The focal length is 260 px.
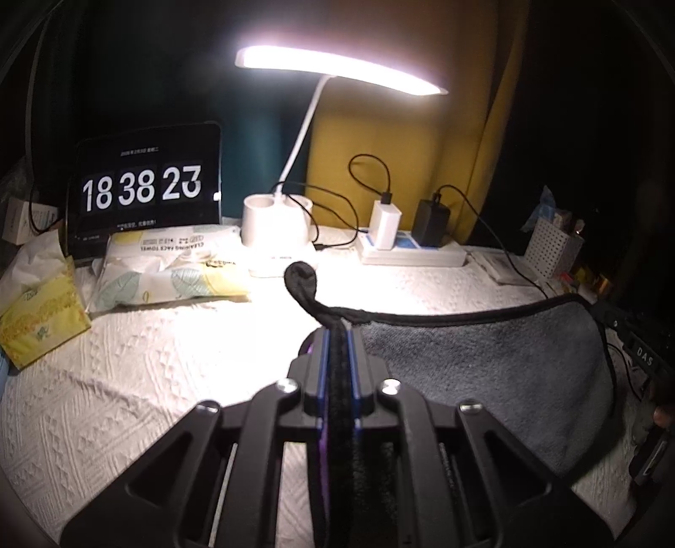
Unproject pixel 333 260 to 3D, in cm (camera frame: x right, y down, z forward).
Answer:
(-0.3, -1.6, 36.0)

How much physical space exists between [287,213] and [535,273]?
50.4cm

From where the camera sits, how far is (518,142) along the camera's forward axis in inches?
14.13

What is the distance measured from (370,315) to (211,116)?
1.160 ft

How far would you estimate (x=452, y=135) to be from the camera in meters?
0.333

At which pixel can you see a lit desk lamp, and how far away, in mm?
[338,72], 145 mm

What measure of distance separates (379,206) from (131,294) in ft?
1.058

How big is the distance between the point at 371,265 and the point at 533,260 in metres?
0.389

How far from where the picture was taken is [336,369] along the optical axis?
107 millimetres

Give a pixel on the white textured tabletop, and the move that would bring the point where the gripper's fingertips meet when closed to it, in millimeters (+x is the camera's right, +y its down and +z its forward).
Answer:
[127,380], offset (-175, 56, 19)

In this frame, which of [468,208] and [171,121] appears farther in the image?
[468,208]

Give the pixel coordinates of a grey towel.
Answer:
[498,358]

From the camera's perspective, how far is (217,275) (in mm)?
240

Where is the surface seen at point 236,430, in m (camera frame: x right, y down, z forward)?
(-0.030, 0.048, 0.063)

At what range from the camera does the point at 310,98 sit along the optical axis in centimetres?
30.9

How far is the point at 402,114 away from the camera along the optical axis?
0.313 metres

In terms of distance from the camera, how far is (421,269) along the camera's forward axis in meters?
0.379

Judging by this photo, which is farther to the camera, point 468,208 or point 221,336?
point 468,208

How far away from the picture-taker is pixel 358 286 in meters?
0.321

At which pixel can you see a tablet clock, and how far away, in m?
(144, 190), 0.265 m

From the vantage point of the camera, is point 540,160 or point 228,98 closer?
point 228,98
